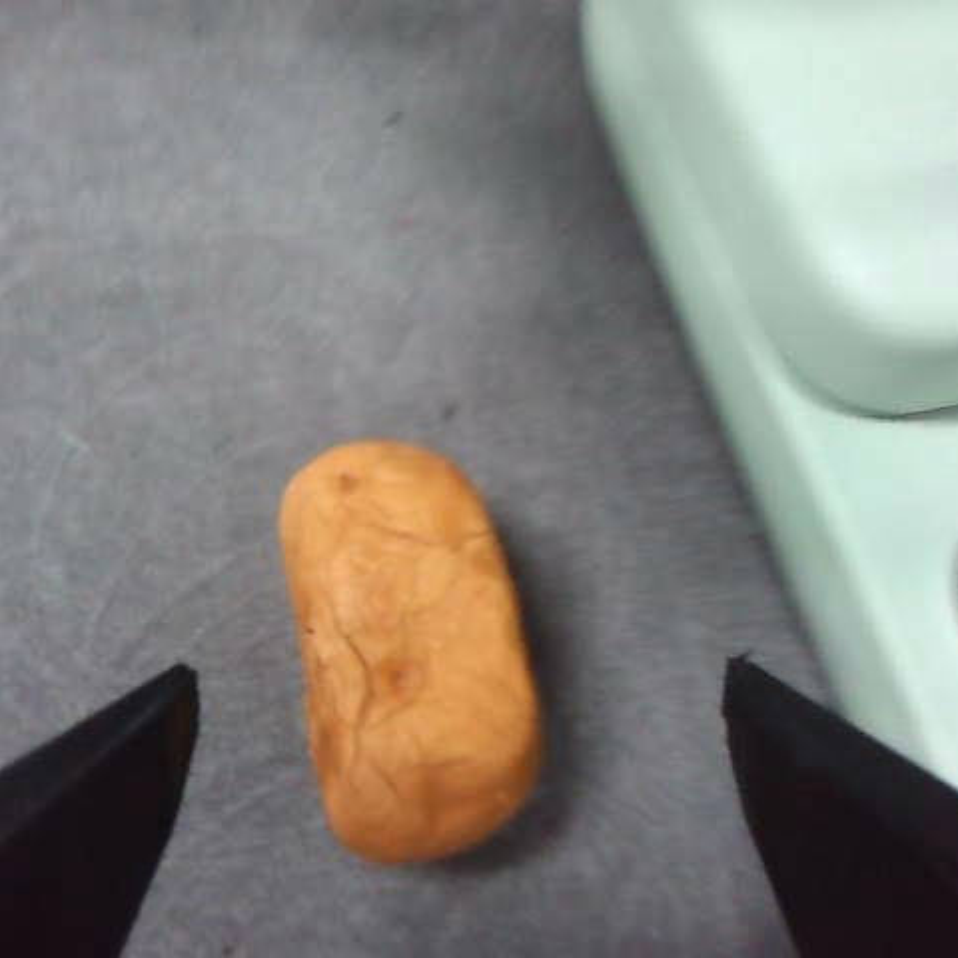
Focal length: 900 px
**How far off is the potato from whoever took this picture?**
18.2 cm

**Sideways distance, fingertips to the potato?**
left: 1.1 cm

